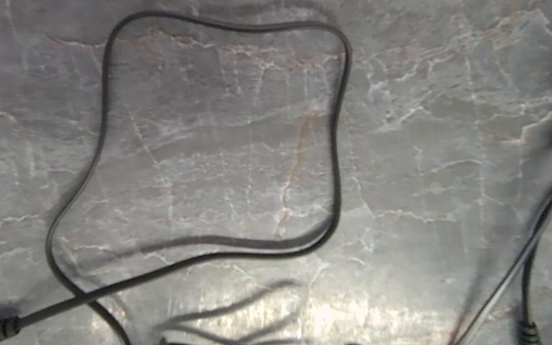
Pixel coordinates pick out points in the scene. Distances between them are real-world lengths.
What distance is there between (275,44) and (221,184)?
1.83 inches

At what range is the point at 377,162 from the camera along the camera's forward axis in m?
0.149

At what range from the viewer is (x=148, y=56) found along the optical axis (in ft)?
0.411

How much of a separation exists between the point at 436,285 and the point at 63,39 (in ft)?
0.500

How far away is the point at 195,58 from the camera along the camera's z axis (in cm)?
12.8

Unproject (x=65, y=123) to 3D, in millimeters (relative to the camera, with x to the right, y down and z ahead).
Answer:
(-66, -14, 127)

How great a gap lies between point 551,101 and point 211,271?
5.13 inches

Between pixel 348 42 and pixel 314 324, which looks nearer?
pixel 348 42

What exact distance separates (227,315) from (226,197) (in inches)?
1.67

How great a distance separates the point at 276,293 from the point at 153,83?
82mm

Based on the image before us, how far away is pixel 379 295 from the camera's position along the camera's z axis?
0.543 ft

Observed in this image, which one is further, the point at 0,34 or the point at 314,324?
the point at 314,324

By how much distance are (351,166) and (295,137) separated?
0.073 feet

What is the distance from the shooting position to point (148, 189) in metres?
0.138

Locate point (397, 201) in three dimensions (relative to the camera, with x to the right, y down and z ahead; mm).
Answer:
(42, 9, 155)

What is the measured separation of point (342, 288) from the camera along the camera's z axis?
0.162 metres

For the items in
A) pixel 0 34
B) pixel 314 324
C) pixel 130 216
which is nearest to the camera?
pixel 0 34

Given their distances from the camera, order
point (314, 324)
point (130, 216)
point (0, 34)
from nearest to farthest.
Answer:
1. point (0, 34)
2. point (130, 216)
3. point (314, 324)

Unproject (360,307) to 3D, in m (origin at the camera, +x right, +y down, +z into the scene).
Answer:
(0.031, 0.046, 0.166)

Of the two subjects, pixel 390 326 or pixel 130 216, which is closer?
pixel 130 216

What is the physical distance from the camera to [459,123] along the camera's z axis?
0.150 meters

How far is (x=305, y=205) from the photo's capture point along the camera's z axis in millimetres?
149

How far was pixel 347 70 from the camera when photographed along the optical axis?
0.136 m
